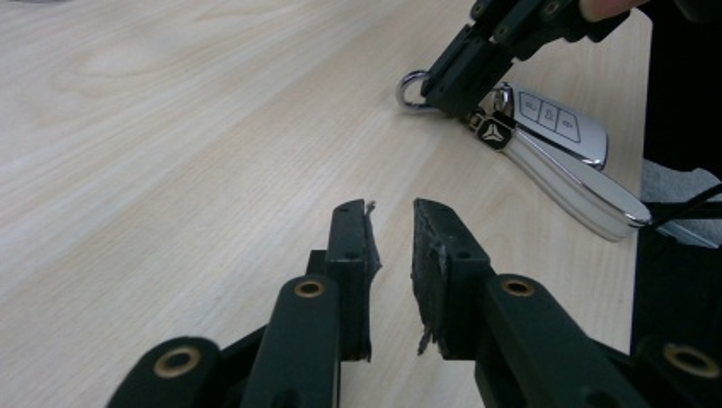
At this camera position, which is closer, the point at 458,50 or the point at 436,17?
the point at 458,50

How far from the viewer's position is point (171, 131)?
15.7 cm

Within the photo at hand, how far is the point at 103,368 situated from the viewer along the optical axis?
104 mm

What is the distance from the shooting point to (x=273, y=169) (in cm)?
15.8

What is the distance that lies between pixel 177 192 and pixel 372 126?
9.5cm

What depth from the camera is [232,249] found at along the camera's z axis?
13.3 centimetres

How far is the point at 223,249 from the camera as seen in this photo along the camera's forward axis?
132 millimetres

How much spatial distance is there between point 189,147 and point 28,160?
0.055m

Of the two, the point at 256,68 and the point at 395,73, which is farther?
the point at 395,73

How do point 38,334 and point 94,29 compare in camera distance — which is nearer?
point 38,334

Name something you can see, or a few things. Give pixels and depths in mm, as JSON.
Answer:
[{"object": "silver car key", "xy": [559, 128], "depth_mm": 196}, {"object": "desk", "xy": [171, 145], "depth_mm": 153}]

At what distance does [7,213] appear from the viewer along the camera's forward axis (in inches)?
4.80

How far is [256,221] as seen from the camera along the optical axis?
142 millimetres

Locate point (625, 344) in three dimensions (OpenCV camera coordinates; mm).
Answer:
(107, 57, 148)

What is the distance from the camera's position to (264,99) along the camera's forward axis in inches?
7.13

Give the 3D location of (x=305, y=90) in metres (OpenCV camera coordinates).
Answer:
(-0.029, -0.059, 0.192)

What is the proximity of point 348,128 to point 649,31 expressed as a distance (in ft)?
1.169

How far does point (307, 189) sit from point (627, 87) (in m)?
0.271
